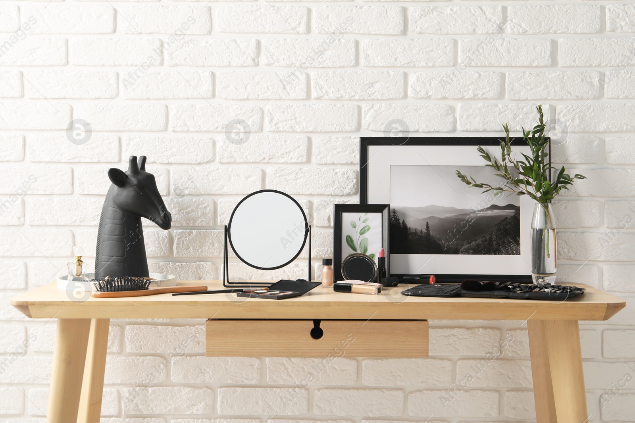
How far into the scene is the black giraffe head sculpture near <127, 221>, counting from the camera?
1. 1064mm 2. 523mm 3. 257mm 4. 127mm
1
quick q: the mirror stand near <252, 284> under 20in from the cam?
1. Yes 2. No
2
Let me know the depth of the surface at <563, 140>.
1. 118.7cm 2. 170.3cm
1
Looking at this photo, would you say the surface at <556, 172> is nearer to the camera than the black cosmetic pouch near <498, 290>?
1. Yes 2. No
2
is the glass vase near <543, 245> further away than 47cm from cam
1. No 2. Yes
2
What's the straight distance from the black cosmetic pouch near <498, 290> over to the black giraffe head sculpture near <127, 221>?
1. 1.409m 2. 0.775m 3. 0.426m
2
